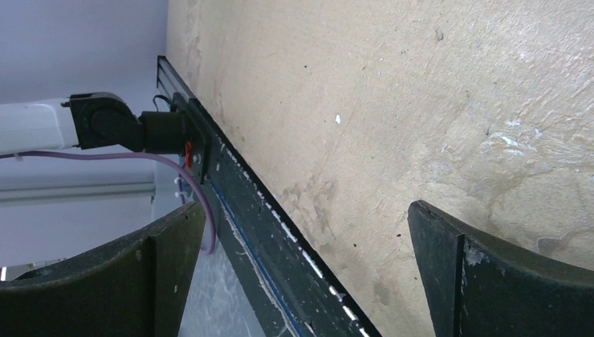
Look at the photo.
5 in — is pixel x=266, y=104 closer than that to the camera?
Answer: No.
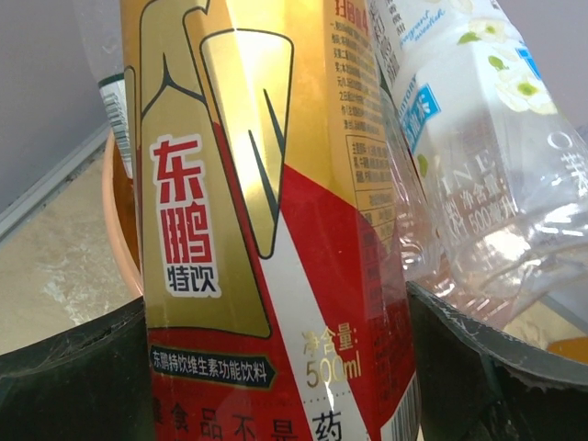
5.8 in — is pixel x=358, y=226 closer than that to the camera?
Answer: Yes.
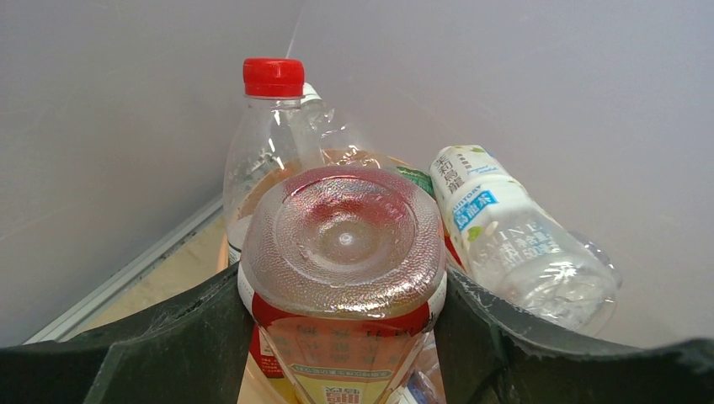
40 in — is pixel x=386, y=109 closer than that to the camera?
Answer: Yes.
